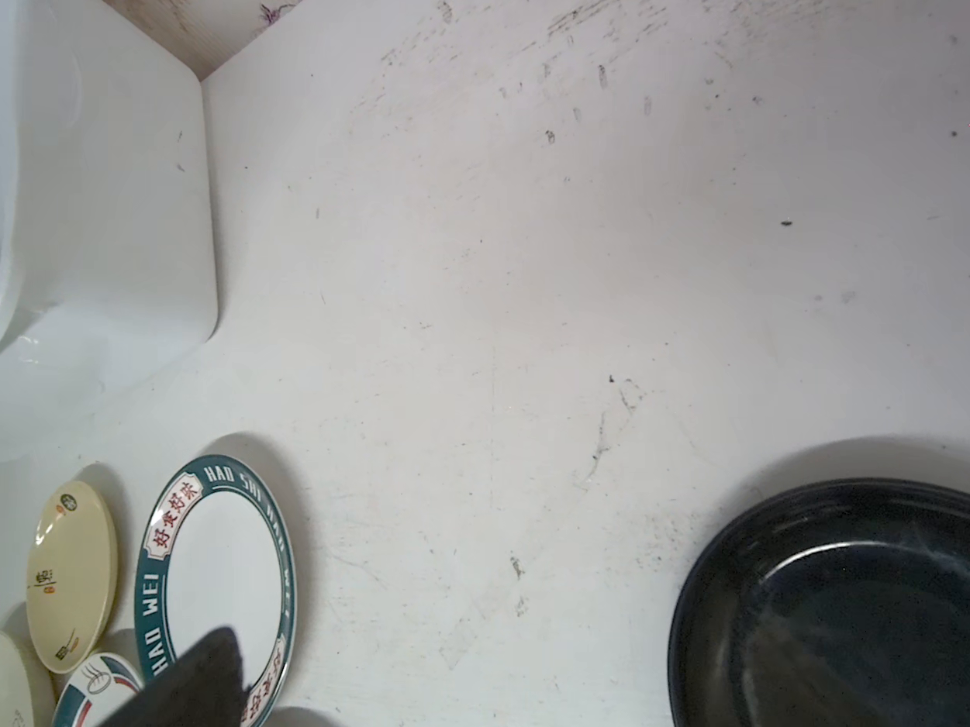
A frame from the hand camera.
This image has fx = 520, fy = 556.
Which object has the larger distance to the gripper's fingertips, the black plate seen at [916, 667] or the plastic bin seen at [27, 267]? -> The plastic bin.
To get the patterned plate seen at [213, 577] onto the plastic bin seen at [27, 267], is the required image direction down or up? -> Up.
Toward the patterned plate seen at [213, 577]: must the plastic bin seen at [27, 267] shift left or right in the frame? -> Right.
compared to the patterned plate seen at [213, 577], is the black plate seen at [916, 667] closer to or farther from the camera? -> Closer.
